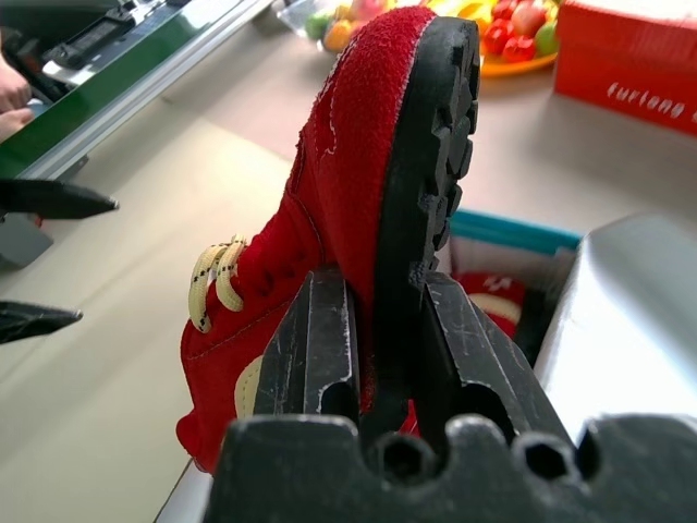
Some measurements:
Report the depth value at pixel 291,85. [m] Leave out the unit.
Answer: 0.527
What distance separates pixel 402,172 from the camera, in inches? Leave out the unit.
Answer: 3.0
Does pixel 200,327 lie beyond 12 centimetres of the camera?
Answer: yep
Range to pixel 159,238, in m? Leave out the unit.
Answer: 0.434
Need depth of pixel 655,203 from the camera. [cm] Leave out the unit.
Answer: 29.7
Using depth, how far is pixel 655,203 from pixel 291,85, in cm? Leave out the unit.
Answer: 40.4
